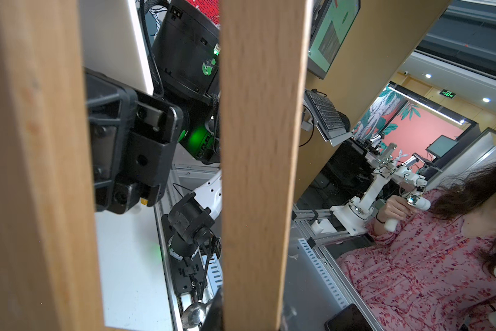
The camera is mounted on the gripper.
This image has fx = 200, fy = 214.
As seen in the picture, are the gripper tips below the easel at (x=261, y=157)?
Yes.
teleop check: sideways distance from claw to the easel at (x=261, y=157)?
0.3 cm right.
